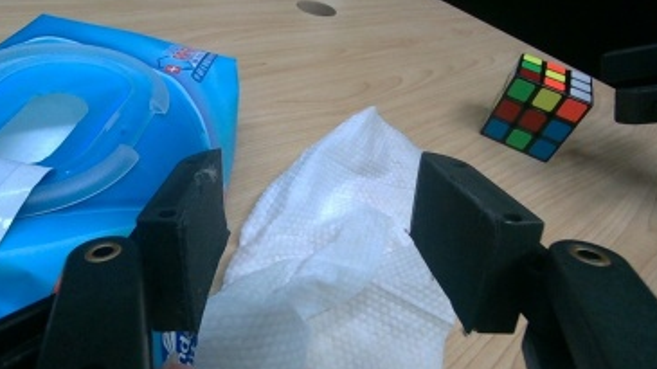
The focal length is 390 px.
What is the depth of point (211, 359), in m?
0.156
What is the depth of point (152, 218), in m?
0.069
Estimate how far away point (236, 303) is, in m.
0.173
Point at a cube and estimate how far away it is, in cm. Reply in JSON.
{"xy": [542, 107], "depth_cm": 28.9}
